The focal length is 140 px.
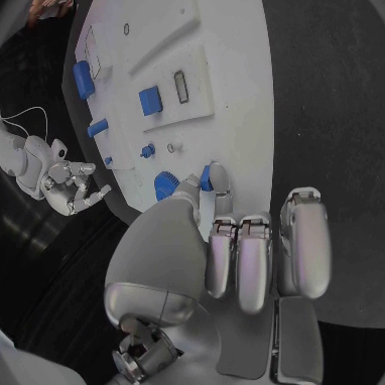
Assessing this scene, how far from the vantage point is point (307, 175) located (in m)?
0.092

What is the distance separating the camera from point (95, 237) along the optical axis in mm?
1227

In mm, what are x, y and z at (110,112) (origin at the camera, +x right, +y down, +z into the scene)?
(-141, -110, 200)

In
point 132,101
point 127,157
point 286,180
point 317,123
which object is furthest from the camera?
point 127,157

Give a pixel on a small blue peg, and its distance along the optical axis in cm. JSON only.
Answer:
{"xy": [206, 179], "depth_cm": 13.0}

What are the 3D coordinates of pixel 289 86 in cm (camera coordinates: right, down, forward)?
(6.7, -6.1, 7.2)

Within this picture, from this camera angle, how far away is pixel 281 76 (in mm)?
71

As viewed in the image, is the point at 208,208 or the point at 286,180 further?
the point at 208,208

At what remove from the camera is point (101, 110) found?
0.698 feet

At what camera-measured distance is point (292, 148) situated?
9.1 centimetres

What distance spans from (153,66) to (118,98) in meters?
0.098

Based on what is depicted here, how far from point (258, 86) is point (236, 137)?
0.133ft

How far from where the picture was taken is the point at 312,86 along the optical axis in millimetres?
62

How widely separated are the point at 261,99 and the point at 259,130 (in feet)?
0.067

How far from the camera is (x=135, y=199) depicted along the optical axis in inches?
13.11

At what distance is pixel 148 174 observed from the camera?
237 millimetres

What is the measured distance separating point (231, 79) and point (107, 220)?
1.601 m

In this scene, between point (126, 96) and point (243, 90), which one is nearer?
point (243, 90)
